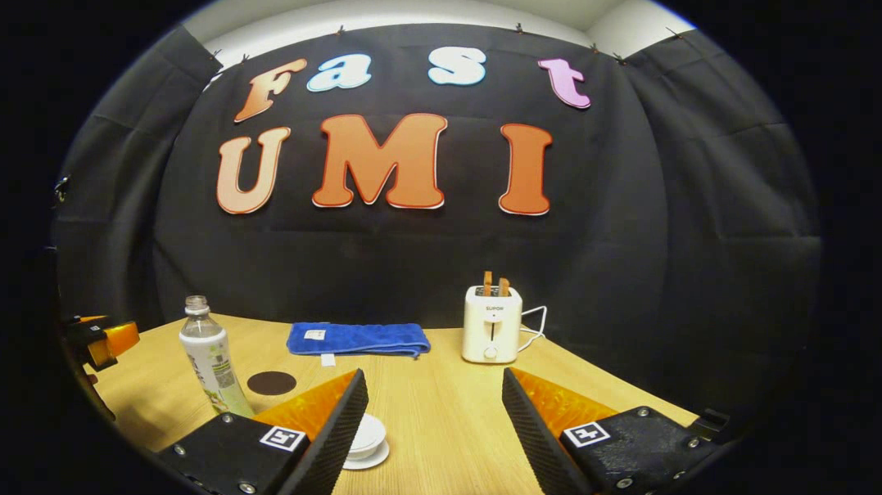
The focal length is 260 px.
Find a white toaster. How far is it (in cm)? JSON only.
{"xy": [491, 326], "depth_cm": 51.4}
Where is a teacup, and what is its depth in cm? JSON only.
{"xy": [366, 440], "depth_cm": 20.1}
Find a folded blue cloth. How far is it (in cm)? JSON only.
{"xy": [358, 339], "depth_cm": 58.3}
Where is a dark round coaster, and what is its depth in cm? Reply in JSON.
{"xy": [271, 383], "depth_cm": 35.1}
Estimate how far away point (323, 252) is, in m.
0.691
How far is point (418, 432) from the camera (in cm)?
27.2
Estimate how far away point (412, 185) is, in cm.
69.3
